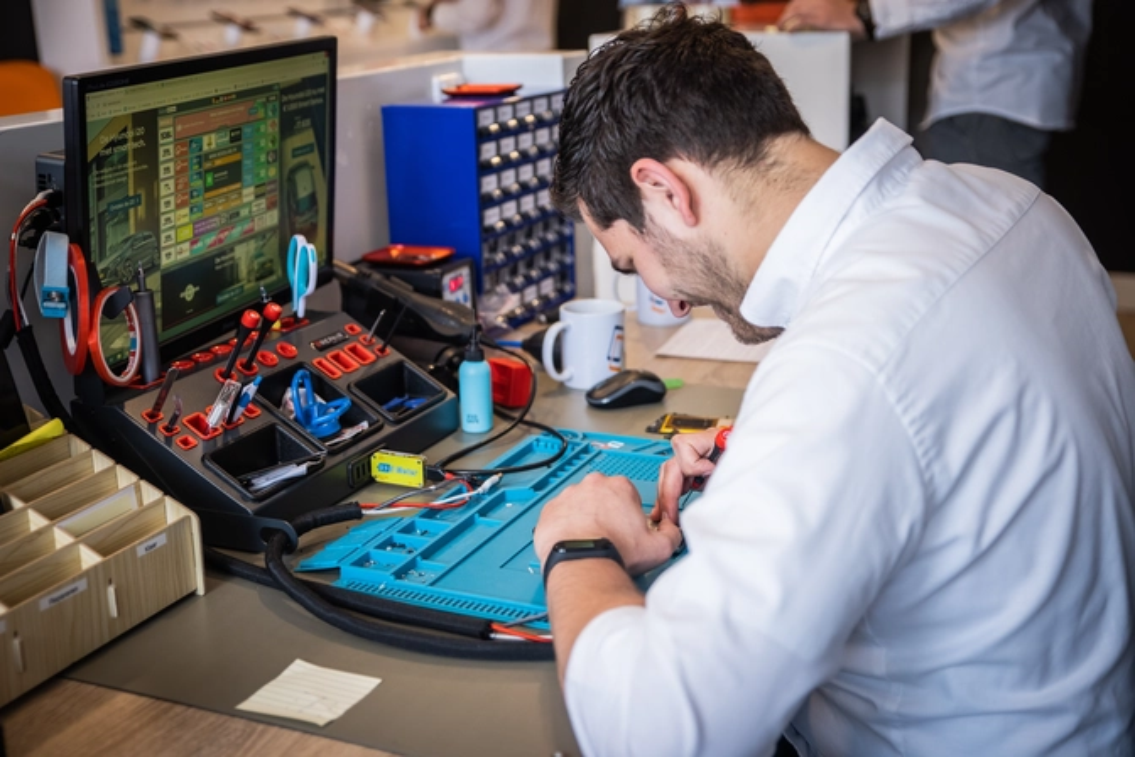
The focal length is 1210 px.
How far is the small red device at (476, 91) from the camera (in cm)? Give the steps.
Edge pixels: (440, 90), (518, 90)
True size ≈ 13.2 cm
Size in pixels = 518 - 440 = 78 px
Distance from the camera = focal length · true size / size in pixels = 1210 · 13.2 / 78 = 204.8 cm
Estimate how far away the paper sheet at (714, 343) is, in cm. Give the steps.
Edge pixels: (671, 336), (772, 344)
True size ≈ 16.4 cm
Size in pixels = √((772 - 671)² + (344 - 336)²) = 101 px
Distance from the camera = focal length · true size / size in pixels = 1210 · 16.4 / 101 = 196.5 cm
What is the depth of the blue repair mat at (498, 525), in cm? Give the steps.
Edge pixels: (367, 593), (665, 441)
True size ≈ 33.1 cm
Size in pixels = √((665 - 367)² + (593 - 441)²) = 335 px
Distance from the camera = focal length · true size / size in pixels = 1210 · 33.1 / 335 = 119.6 cm
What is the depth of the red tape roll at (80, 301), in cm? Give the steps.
Edge pixels: (75, 243), (75, 375)
True size ≈ 13.3 cm
Size in pixels = 375 - 243 = 132 px
Distance from the camera = focal length · true size / size in pixels = 1210 · 13.3 / 132 = 121.9 cm
